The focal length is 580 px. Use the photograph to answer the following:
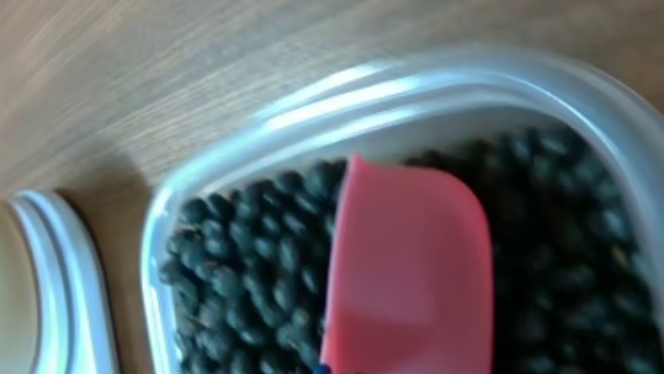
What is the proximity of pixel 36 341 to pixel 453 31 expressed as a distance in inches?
11.79

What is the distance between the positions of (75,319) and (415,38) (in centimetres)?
26.8

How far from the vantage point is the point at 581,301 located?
0.434 ft

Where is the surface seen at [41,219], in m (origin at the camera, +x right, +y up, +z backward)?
(-0.182, -0.021, -0.360)

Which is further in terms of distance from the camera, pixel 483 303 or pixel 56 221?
pixel 56 221

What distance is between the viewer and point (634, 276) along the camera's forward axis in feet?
0.409

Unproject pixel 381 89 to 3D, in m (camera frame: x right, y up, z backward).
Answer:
(0.011, 0.021, -0.126)

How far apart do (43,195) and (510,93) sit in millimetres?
348

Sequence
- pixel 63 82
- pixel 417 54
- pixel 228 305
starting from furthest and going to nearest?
pixel 63 82 > pixel 417 54 > pixel 228 305

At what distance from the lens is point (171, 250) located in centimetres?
18.1

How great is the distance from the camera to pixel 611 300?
129 millimetres

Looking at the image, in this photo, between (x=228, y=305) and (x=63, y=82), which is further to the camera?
(x=63, y=82)

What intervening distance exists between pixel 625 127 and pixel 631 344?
0.189ft

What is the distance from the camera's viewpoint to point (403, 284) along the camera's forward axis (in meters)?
0.122

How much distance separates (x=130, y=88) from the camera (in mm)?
331

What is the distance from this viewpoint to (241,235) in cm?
16.3

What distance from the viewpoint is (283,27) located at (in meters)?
0.243

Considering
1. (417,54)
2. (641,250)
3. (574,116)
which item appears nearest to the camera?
(574,116)

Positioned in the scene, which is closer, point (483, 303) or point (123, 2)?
point (483, 303)

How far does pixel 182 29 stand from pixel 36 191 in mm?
170

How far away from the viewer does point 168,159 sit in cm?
30.9

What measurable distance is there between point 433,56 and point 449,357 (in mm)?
109

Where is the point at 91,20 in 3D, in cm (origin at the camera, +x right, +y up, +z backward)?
(-14.9, 10.3, -35.7)
